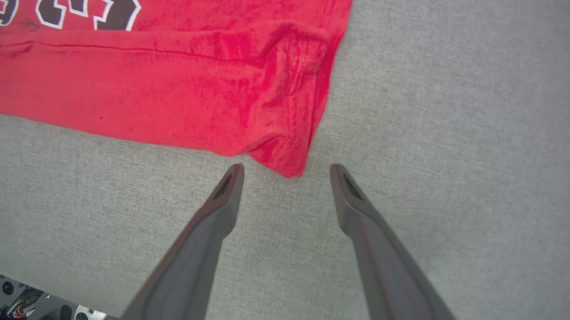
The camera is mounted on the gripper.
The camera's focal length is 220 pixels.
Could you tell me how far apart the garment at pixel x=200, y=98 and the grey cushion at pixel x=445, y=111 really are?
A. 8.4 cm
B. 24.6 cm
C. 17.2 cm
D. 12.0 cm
C
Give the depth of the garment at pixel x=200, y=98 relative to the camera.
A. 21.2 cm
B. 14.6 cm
B
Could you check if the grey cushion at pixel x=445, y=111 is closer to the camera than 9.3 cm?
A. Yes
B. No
B
